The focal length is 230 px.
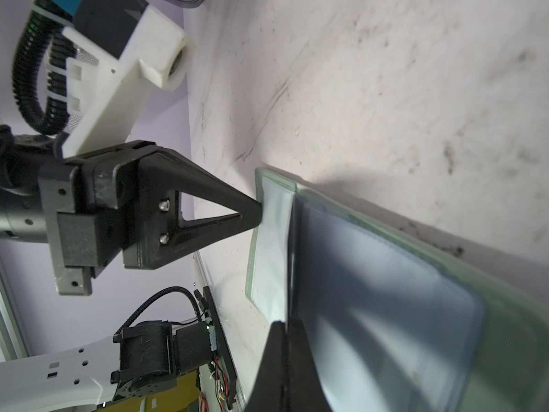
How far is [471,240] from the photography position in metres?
0.06

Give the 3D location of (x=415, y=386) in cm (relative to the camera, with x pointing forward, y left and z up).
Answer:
(7.2, -4.5, -5.3)

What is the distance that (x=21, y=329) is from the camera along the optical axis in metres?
0.60

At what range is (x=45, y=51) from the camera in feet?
0.45

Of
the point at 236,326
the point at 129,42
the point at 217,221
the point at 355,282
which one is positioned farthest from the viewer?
the point at 236,326

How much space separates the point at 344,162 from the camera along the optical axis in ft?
0.30

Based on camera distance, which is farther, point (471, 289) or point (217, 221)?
point (217, 221)

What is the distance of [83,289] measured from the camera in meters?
0.12

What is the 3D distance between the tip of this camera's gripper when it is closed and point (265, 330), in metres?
0.12

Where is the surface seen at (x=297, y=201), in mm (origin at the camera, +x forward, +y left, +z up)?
(125, -13, 3)

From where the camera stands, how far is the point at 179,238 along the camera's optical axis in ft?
0.52

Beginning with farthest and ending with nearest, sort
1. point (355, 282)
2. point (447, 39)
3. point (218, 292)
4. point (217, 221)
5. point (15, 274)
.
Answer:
point (15, 274) → point (218, 292) → point (217, 221) → point (355, 282) → point (447, 39)

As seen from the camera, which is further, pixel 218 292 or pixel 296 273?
pixel 218 292

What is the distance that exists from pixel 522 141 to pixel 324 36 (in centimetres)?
7.9

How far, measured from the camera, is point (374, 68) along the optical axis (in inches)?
2.98

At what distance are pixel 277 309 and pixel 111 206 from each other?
11.7 cm

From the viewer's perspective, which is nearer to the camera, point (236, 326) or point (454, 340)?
point (454, 340)

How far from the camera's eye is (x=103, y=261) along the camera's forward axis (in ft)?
0.41

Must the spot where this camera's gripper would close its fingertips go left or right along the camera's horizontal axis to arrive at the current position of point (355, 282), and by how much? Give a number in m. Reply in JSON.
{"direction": "right", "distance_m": 0.028}

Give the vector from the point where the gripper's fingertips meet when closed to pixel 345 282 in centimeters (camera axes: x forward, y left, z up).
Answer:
(0.0, -2.5, 1.9)

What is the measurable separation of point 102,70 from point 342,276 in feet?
0.53

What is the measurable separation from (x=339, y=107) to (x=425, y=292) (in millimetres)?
69

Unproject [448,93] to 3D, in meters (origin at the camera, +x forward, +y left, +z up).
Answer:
(0.057, -0.045, 0.027)

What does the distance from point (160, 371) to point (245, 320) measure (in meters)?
0.18

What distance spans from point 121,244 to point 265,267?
9.2 cm

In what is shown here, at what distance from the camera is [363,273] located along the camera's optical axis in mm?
87

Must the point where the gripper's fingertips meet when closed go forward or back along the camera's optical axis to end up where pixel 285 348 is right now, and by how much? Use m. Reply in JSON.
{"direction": "back", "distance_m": 0.018}
